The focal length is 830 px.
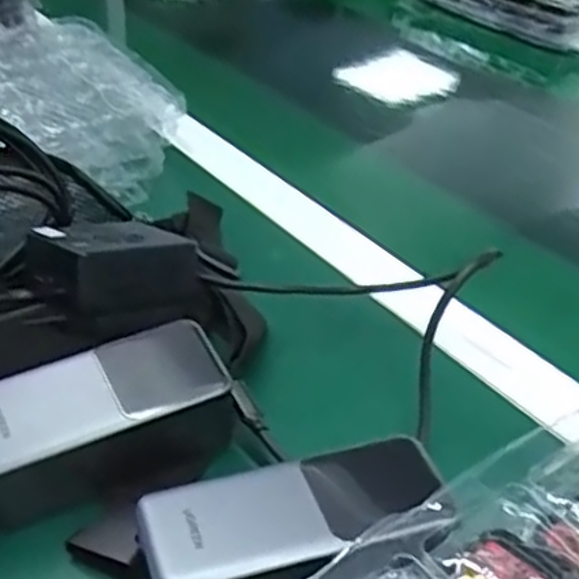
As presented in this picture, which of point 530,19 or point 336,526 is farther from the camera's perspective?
point 530,19

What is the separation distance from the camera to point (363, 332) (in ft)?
1.679

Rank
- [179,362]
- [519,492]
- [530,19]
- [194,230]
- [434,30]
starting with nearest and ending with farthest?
[519,492] → [179,362] → [194,230] → [530,19] → [434,30]

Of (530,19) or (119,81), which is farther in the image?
(530,19)

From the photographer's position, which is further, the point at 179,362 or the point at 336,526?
the point at 179,362

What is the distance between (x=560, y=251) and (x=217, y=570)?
832mm

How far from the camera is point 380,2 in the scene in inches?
47.90

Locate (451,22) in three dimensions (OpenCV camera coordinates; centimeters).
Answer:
(18.1, -30.0, 102.3)

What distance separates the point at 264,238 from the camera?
22.62 inches

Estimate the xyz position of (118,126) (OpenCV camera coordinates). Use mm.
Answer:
(-137, -128, 671)

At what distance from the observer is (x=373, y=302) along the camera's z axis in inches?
20.60

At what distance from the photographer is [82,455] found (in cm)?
37.8

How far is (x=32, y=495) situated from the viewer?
0.377m

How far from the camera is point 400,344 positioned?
0.502 metres

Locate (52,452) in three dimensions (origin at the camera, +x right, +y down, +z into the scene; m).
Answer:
(-0.110, 0.075, 0.369)

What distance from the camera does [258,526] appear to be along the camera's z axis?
1.079 ft

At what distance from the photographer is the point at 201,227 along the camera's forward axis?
56.8cm

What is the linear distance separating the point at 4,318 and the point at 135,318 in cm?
7.3

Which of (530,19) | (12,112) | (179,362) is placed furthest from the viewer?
(530,19)

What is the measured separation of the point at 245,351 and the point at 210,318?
0.051m

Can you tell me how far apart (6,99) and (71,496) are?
1.354 feet

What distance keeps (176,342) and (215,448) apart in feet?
0.197

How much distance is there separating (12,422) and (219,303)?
0.164 metres
